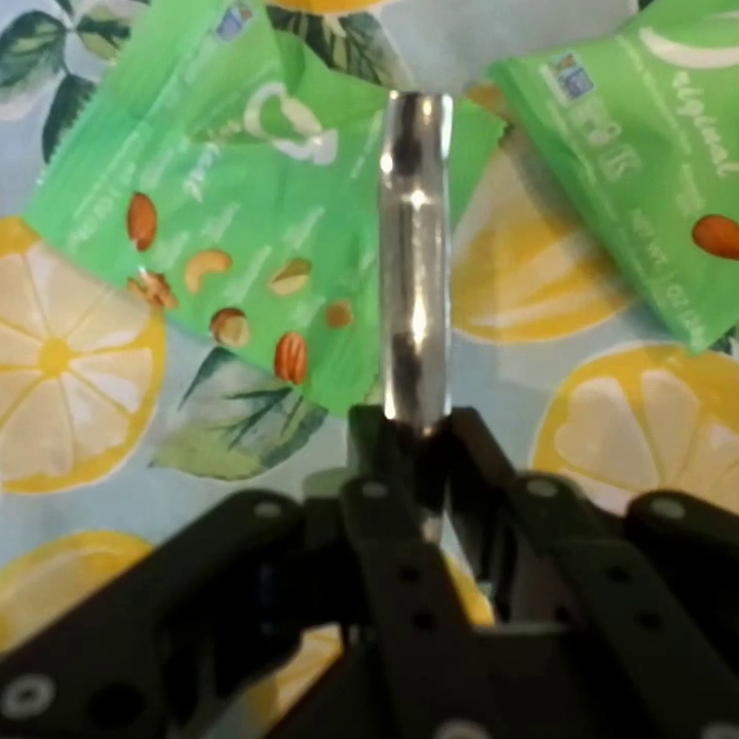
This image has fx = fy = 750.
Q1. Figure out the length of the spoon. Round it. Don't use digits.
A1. Seven centimetres

